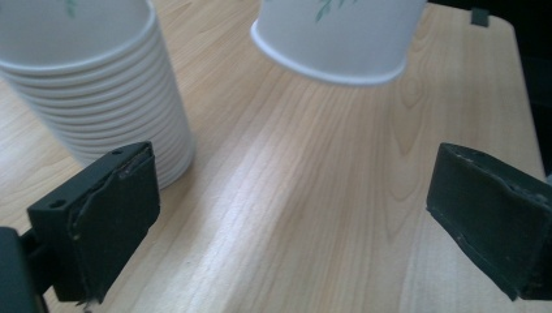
Question: what depth is point (333, 278) at
Answer: 6.3 inches

Question: what depth is the held cup located at (345, 39) at
Answer: 3.8 inches

Question: what depth is point (359, 104) at
Answer: 9.9 inches

